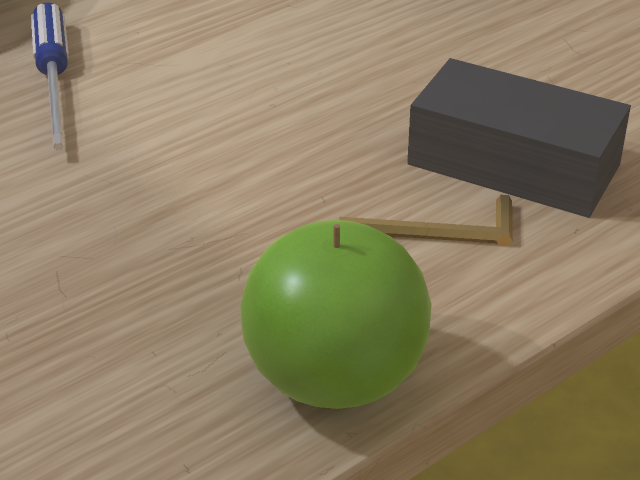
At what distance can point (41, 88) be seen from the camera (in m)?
0.736

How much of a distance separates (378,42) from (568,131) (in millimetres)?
176

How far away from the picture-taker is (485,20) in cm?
79.6

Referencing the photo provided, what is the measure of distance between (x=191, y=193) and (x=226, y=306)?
0.089 metres

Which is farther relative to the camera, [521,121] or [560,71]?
[560,71]

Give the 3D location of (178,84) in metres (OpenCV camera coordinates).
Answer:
(-0.081, -0.089, 0.739)

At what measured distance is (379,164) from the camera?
0.679 m

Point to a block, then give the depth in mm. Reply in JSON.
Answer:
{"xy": [518, 136], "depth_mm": 635}

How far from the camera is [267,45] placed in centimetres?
77.3

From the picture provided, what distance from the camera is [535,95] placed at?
0.663m

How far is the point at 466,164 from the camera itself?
661mm

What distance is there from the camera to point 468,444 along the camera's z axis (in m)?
1.427

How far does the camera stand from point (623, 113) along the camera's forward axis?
65.0 cm

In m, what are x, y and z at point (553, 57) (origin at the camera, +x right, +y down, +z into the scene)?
(0.138, -0.108, 0.762)

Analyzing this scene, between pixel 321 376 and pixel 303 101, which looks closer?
pixel 321 376

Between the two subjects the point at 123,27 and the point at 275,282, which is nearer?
the point at 275,282

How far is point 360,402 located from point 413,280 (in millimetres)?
54

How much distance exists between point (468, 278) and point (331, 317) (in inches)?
5.12
